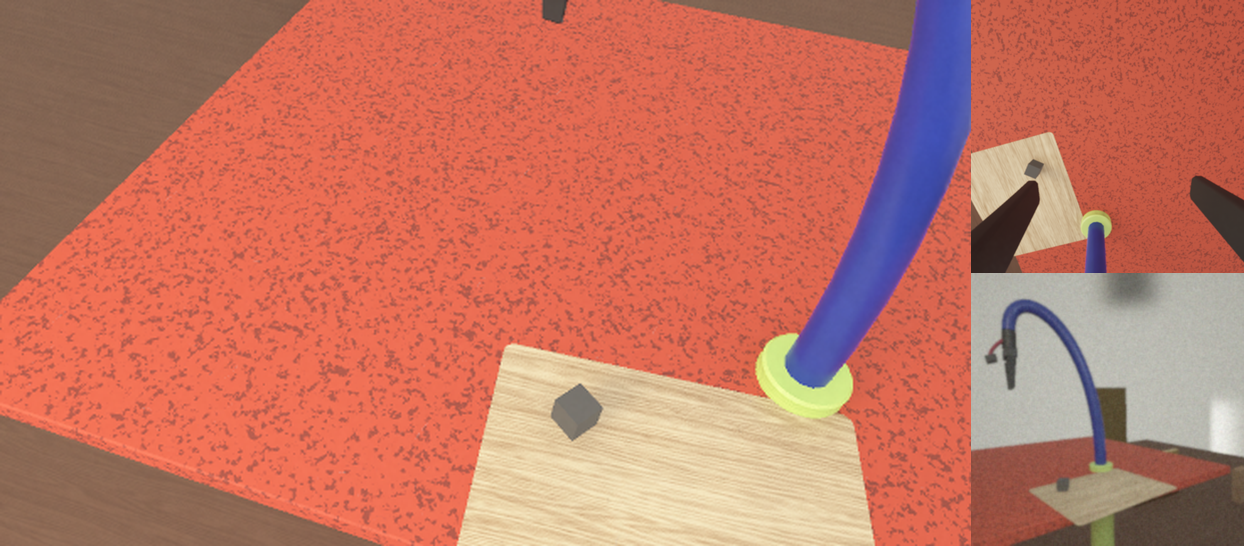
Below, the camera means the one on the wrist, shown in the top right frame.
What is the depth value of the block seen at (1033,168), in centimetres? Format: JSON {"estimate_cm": 38.3}
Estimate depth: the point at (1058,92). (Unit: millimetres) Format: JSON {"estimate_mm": 374}
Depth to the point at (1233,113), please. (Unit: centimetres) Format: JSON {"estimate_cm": 41.5}
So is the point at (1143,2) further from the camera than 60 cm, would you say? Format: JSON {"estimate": false}
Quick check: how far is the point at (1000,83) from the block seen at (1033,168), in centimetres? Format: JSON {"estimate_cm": 22.1}
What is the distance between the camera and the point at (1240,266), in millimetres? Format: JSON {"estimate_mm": 548}
